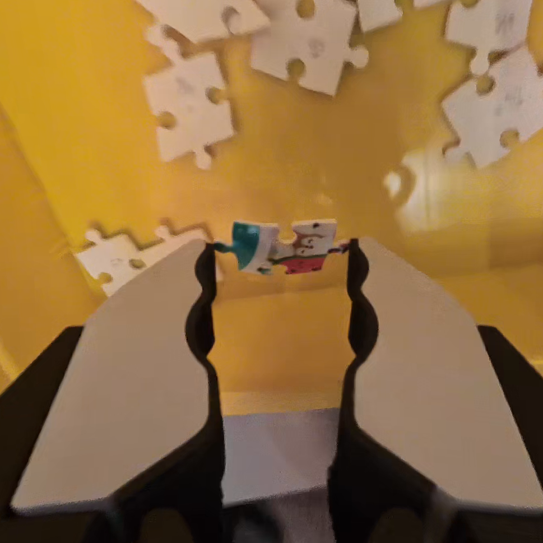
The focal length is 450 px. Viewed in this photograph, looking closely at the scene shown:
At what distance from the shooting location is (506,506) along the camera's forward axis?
0.06 m

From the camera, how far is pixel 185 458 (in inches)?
2.66

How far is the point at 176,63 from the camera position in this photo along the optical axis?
0.14m

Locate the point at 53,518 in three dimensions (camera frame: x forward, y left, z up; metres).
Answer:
(0.061, 0.029, -0.033)

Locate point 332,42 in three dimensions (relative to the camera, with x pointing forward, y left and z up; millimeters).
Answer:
(136, -19, 68)

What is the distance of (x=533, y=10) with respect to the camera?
0.13 meters

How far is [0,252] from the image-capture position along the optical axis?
0.515 feet

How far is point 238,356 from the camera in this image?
0.17m

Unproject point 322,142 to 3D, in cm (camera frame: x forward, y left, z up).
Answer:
(15.3, -1.8, 4.4)

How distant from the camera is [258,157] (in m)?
0.16

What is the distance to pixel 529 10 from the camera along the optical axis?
12.6 centimetres

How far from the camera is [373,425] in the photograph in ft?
0.23
